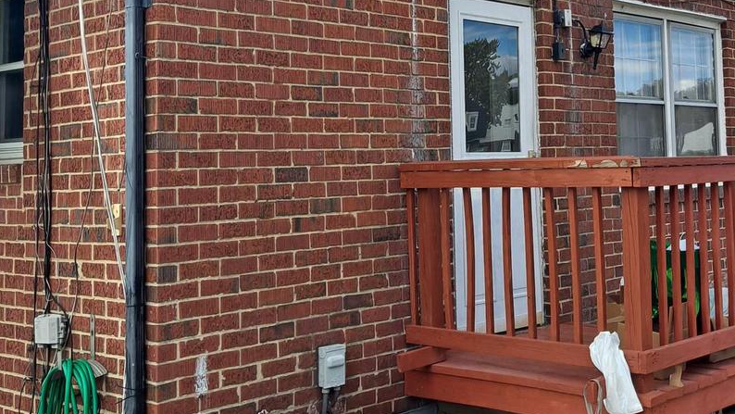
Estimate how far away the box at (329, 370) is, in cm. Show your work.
Opposite edges: (331, 344), (331, 390)
Real size ≈ 22.7 cm
Size in the image = 390 - 344 = 46 px
Focal length ≈ 1030 px
Distance from the camera = focal length · real size / size in the image = 1030 · 22.7 / 46 = 508.3 cm
